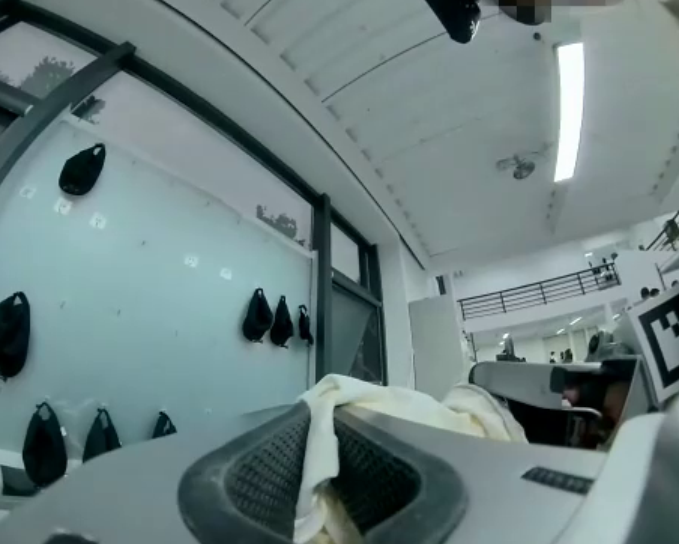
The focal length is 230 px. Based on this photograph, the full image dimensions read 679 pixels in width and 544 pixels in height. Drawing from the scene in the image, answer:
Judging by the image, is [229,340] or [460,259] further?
[460,259]

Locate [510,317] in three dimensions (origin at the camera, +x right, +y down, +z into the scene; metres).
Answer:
(5.111, 1.255, 5.980)

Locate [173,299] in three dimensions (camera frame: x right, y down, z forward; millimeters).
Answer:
(-647, 100, 748)

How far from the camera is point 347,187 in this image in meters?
1.806

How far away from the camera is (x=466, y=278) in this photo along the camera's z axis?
6866 millimetres

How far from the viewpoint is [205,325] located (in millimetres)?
835

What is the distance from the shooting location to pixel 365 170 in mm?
1892

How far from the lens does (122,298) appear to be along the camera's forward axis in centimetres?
58.5

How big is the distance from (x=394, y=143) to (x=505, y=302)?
670.3 centimetres

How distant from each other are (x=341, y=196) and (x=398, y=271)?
0.946 metres

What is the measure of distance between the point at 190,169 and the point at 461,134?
1.938 metres

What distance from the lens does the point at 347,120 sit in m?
1.564

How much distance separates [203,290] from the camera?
2.863 feet

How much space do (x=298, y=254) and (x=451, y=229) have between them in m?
2.115

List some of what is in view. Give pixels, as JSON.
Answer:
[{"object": "cream cloth", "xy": [317, 468]}]

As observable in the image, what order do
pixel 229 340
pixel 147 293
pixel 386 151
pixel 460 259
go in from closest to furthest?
pixel 147 293 → pixel 229 340 → pixel 386 151 → pixel 460 259

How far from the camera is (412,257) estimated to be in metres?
2.905

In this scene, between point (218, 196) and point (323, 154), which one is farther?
point (323, 154)
